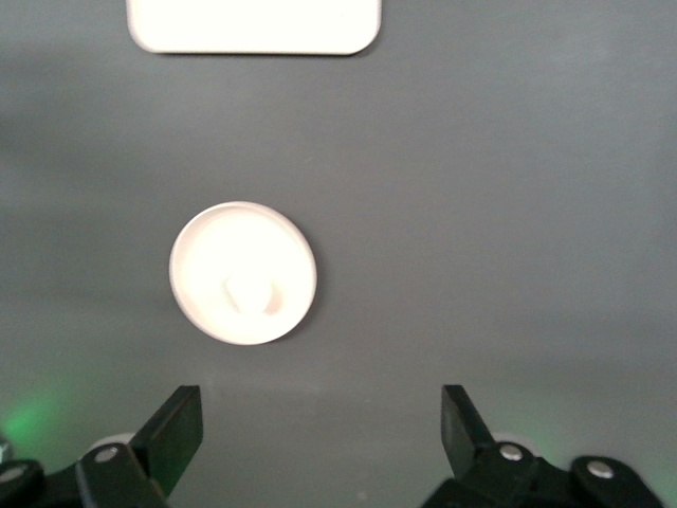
The width across the plate works out to 20.5 cm.
Measured from the camera, the plate is 56.7 cm away.
The Euclidean distance from the plate at (206, 250) to the bun at (250, 294) measures 8.6 cm.
